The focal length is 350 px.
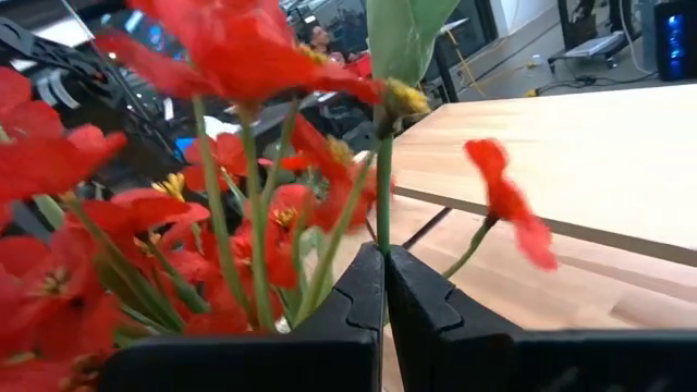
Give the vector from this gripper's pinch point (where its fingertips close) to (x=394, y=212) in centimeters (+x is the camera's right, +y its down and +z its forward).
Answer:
(5.8, 1.1, 50.9)

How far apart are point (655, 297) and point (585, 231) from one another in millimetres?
167

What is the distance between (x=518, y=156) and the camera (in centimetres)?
30.9

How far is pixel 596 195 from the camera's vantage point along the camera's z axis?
226 mm

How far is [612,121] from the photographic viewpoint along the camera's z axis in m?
0.29

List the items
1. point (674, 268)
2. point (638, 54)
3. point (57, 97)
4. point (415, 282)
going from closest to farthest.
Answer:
point (415, 282), point (674, 268), point (57, 97), point (638, 54)

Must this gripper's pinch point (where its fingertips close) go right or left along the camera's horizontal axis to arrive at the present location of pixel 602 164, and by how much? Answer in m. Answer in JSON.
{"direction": "right", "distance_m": 0.167}

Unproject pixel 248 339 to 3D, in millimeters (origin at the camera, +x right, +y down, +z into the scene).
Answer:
(-11, 14, 35)

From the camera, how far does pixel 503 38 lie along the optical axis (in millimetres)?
3803

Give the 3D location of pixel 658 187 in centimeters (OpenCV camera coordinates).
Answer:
(18.2, -0.5, 20.9)

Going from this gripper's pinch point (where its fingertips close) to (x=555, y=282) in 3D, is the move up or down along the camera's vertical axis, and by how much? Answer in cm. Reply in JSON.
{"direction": "down", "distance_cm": 7.0}

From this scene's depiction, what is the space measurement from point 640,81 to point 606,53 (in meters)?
0.63

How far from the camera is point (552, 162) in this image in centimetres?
27.8

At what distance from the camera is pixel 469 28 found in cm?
412.2

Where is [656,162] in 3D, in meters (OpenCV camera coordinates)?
(0.197, -0.022, 0.228)

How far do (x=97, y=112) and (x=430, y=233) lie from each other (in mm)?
472

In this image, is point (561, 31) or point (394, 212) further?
point (561, 31)

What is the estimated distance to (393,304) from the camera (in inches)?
3.46

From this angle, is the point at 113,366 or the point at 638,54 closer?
the point at 113,366

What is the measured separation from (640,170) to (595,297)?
0.15 metres

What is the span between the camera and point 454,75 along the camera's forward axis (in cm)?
383.2

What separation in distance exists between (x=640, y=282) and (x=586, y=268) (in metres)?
0.05

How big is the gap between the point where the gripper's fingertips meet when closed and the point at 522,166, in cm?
22.9

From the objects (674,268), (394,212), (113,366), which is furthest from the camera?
(394,212)

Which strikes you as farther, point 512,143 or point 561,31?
point 561,31

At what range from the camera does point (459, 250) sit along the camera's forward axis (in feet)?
1.52

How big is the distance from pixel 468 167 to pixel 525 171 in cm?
5.6
